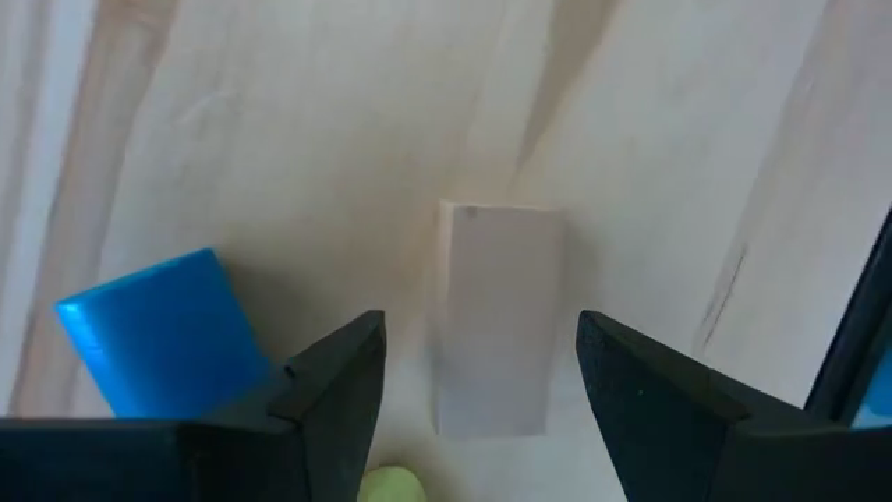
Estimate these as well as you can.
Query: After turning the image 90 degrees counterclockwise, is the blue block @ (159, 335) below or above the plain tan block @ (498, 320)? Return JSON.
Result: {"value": "below"}
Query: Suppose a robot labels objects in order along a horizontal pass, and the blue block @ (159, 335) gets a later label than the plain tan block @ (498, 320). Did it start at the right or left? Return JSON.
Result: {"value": "right"}
